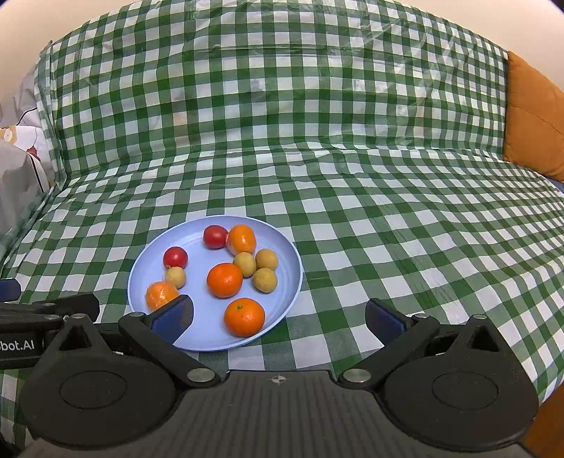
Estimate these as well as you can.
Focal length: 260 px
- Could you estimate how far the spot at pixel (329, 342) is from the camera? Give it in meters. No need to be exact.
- 0.24 m
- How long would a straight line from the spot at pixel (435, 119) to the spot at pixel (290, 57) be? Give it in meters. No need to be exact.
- 0.43 m
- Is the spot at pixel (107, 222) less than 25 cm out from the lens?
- no
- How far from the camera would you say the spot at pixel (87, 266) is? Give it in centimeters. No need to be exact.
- 31 cm
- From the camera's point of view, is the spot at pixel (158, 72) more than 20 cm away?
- yes
